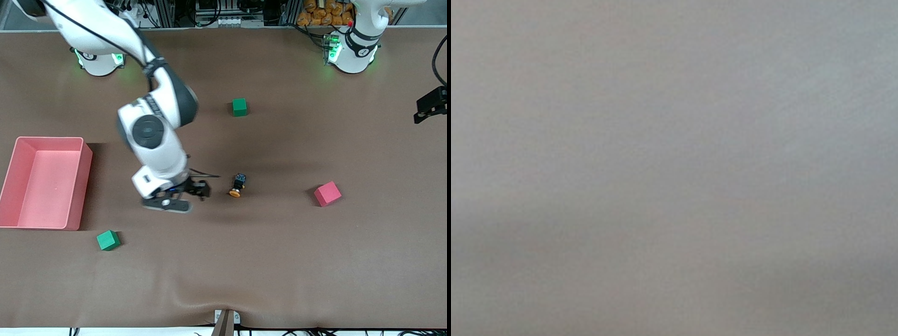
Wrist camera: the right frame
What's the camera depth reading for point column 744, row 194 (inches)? roughly 13.1 inches
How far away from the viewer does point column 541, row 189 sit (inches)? roughly 13.0 inches
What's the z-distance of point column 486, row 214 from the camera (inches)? roughly 13.0 inches
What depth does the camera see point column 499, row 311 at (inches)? roughly 13.1 inches
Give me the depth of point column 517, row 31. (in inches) roughly 12.9 inches
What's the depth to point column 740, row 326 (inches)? roughly 13.2 inches
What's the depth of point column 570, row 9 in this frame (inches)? roughly 13.0 inches
